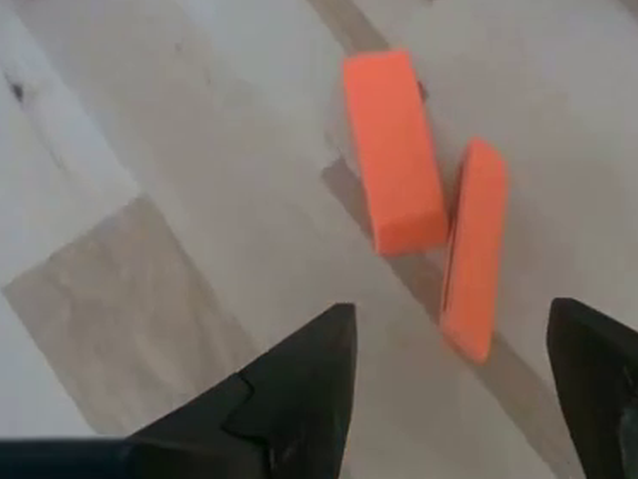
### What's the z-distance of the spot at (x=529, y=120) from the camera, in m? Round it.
0.17 m.

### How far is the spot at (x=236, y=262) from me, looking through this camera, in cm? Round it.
17 cm.

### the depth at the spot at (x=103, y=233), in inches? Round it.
7 in.

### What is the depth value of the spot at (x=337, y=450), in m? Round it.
0.09 m.

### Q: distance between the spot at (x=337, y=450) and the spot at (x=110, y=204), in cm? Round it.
11 cm.

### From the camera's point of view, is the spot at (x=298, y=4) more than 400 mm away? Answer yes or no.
No.

